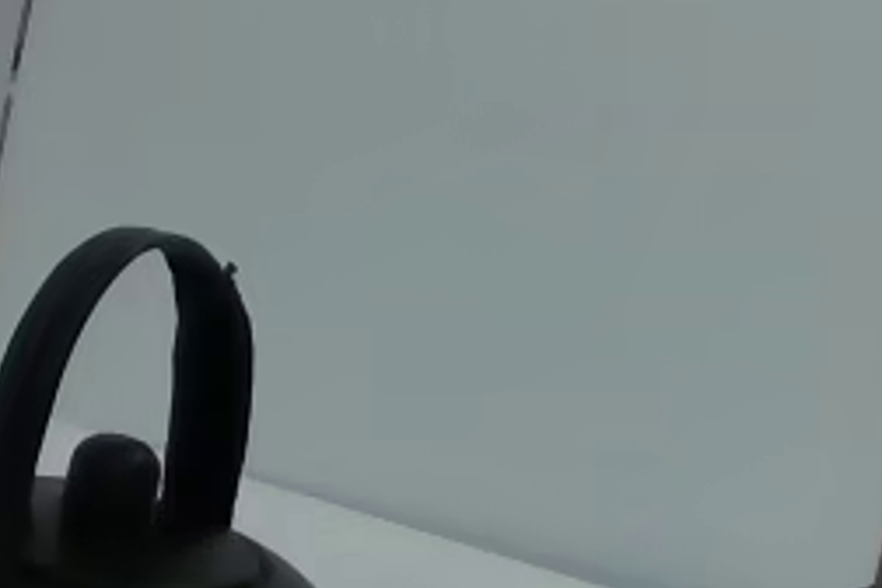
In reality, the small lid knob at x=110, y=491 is 20 mm wide.
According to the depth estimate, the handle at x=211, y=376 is 492 mm from the camera.
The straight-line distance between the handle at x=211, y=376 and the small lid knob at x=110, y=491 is 47 mm.
